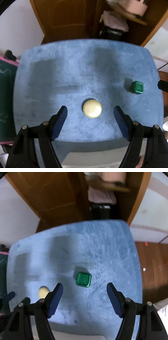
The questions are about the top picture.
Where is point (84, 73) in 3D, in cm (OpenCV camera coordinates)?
(0.0, -3.5, 25.7)

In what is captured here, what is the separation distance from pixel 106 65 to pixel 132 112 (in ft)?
0.608

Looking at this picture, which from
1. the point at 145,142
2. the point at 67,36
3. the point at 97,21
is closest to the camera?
the point at 145,142

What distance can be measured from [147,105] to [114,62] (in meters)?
0.205

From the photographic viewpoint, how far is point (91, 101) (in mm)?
219

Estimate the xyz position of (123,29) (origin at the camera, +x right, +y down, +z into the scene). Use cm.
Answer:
(40.4, -58.9, 62.3)

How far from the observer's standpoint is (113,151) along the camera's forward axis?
0.601 ft

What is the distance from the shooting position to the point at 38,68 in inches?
10.43

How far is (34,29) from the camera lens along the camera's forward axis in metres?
0.771

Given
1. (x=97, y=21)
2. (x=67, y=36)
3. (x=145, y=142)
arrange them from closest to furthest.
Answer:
1. (x=145, y=142)
2. (x=97, y=21)
3. (x=67, y=36)

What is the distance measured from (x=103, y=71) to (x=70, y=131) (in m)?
0.222

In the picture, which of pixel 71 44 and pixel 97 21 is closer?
pixel 71 44

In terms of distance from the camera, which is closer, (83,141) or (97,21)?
(83,141)

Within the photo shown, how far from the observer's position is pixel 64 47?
287 mm

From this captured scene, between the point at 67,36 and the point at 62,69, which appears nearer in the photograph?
the point at 62,69

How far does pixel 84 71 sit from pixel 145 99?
0.251 m

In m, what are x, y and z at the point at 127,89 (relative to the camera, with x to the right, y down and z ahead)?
(0.144, 0.019, 0.240)

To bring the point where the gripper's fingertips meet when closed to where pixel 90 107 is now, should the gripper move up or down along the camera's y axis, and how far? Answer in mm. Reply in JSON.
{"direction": "down", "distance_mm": 26}

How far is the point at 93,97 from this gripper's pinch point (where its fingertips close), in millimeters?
109

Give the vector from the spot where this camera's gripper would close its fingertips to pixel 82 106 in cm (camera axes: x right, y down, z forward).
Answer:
(-1.6, 3.0, 10.0)

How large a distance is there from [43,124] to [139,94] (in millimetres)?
267

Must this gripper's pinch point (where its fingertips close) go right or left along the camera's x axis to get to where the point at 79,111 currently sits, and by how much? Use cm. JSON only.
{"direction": "left", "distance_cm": 2.4}

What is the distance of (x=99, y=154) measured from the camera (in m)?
0.183

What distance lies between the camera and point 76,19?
0.854m

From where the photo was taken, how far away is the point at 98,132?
0.207 meters

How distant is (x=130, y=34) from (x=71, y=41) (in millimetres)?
736

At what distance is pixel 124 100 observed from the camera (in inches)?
9.11
